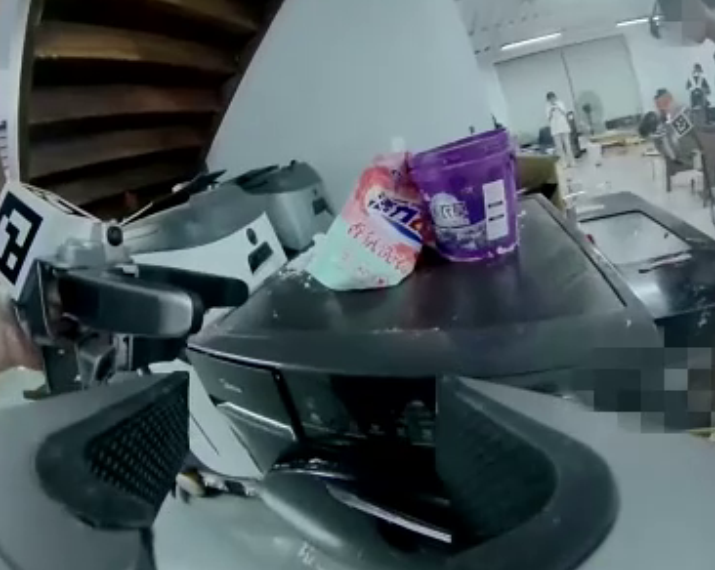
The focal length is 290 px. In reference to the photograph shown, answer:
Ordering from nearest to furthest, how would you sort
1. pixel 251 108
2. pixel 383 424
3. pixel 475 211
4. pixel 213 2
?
pixel 383 424 < pixel 475 211 < pixel 213 2 < pixel 251 108

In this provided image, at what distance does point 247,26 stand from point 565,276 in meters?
1.755

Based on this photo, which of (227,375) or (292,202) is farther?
(292,202)

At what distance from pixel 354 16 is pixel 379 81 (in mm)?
371

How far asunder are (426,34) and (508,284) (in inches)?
57.47

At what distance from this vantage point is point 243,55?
131.9 centimetres

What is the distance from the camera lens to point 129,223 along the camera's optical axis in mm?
609

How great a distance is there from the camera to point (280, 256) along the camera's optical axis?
0.902m

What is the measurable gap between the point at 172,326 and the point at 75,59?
4.190ft

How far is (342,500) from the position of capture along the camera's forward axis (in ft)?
1.096

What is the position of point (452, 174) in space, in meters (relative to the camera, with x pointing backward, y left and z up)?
(-0.379, -0.131, 0.145)

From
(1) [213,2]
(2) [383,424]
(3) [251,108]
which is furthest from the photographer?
(3) [251,108]

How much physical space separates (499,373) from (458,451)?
18.8 cm

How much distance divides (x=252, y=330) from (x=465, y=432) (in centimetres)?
39.1

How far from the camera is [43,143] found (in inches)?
30.00

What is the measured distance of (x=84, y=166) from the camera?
3.237ft

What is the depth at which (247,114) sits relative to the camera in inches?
59.94

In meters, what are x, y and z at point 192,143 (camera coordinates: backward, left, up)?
(-1.568, 1.050, 0.896)

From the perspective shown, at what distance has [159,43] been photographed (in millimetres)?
864

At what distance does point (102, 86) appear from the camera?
820 millimetres

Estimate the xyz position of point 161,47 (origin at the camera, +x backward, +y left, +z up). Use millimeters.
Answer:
(-878, 856, 1047)

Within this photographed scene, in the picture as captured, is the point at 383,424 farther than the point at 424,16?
No

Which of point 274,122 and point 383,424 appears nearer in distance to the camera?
point 383,424
